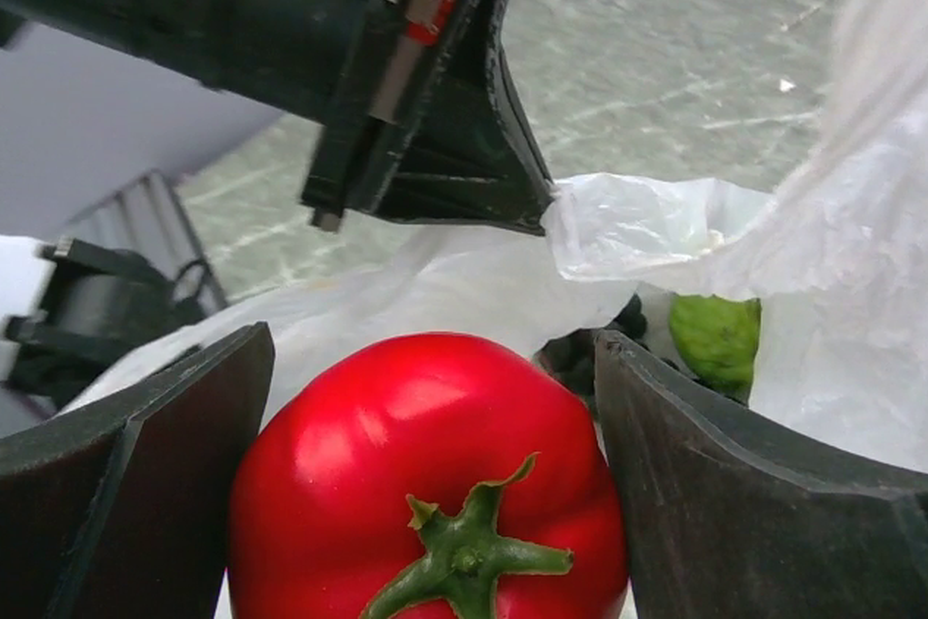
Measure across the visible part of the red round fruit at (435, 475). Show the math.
Real size ~ 6.5 cm
Opposite edges: (238, 475), (610, 475)
Apparent size = 610 - 238 = 372 px
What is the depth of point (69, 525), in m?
0.073
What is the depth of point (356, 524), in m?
0.094
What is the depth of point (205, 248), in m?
0.547
